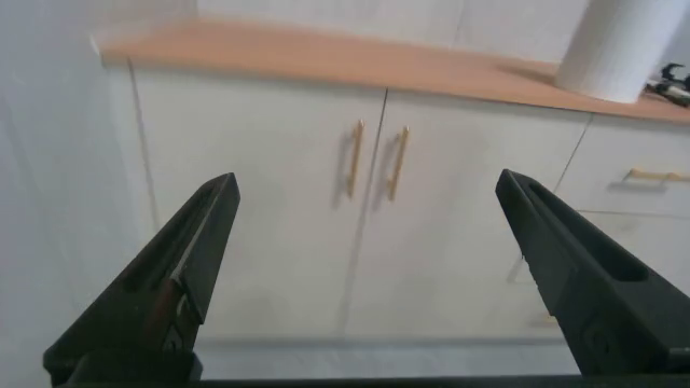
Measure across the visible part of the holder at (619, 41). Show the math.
True size ≈ 15.3 cm
Edge pixels: (580, 23), (659, 60)
Size in pixels = √((659 − 580)² + (60 − 23)²) = 87 px
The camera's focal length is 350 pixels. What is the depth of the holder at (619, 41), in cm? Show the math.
Distance from the camera = focal length × true size / size in pixels = 350 × 15.3 / 87 = 61.6 cm
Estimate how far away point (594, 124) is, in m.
0.684
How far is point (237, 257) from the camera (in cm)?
73.3
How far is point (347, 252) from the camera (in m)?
0.769
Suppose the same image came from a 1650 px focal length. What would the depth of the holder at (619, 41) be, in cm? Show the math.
Distance from the camera = focal length × true size / size in pixels = 1650 × 15.3 / 87 = 290.2 cm
